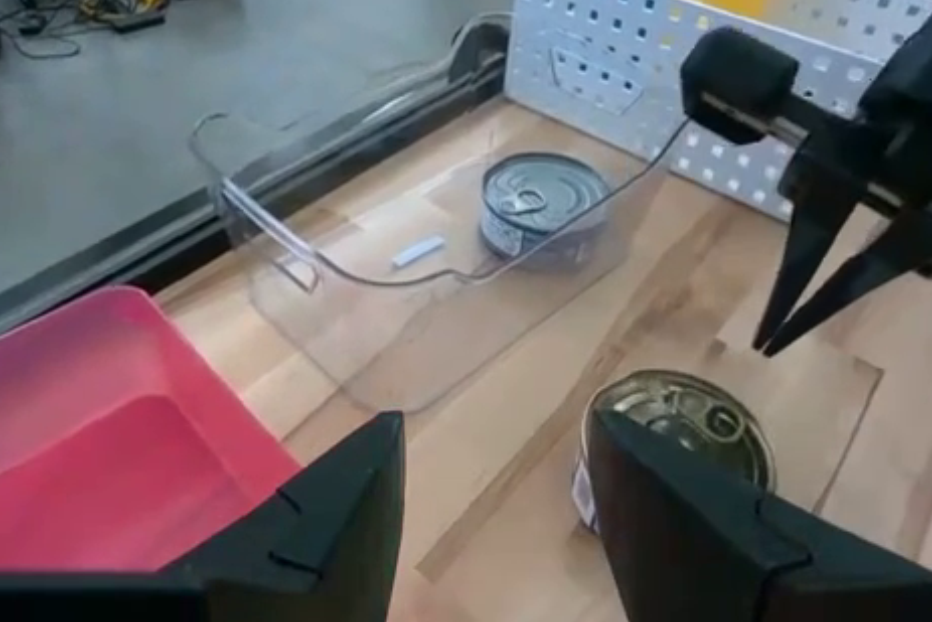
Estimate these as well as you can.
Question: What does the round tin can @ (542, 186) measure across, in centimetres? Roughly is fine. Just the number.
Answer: 8

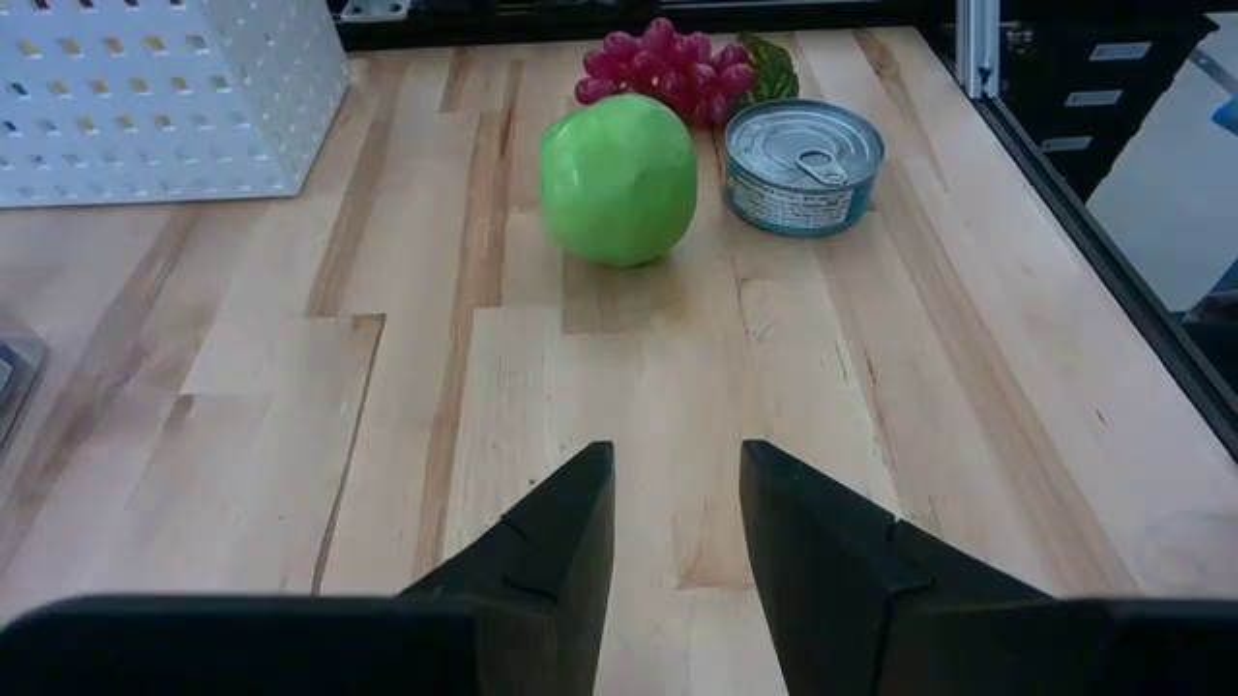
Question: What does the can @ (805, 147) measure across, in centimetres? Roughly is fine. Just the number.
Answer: 8

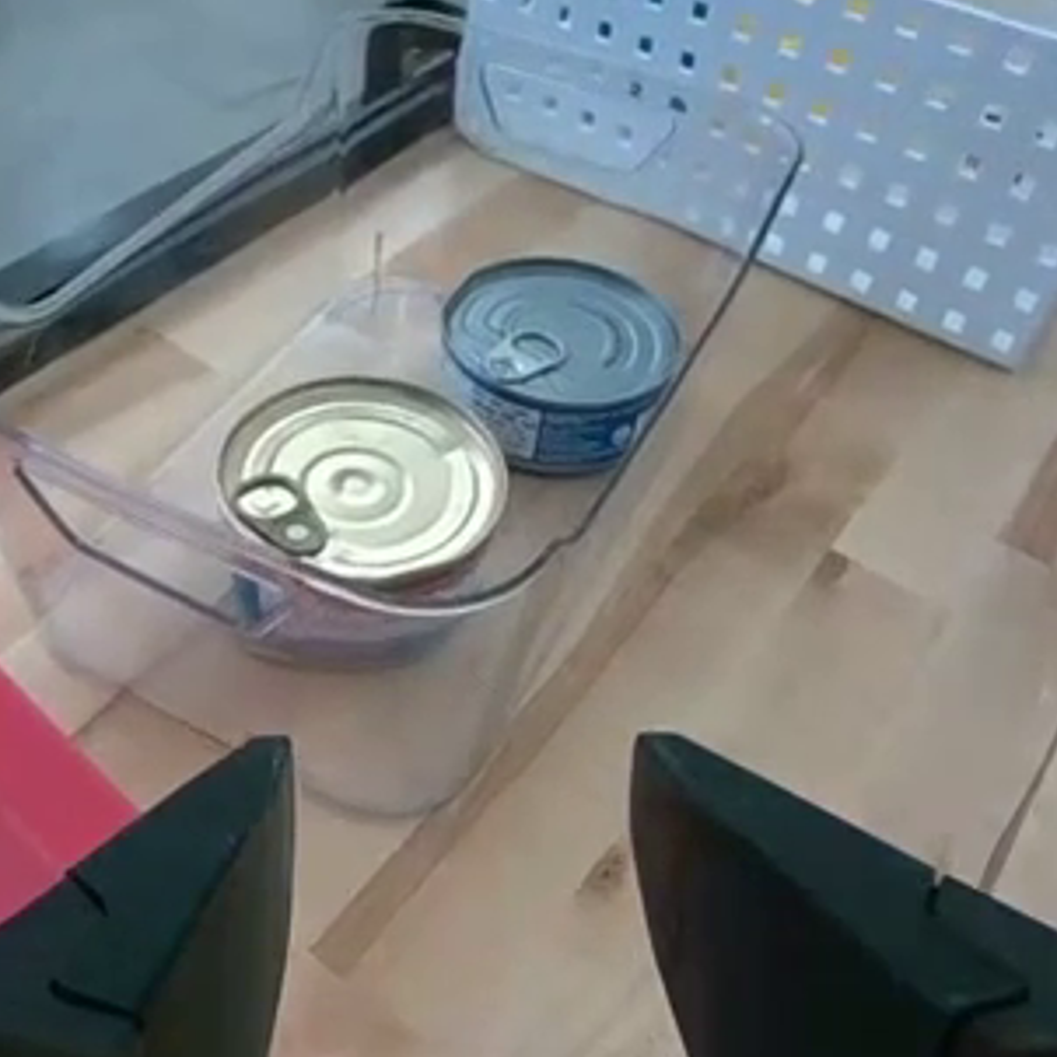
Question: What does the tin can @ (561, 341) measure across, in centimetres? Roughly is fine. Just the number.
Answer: 8

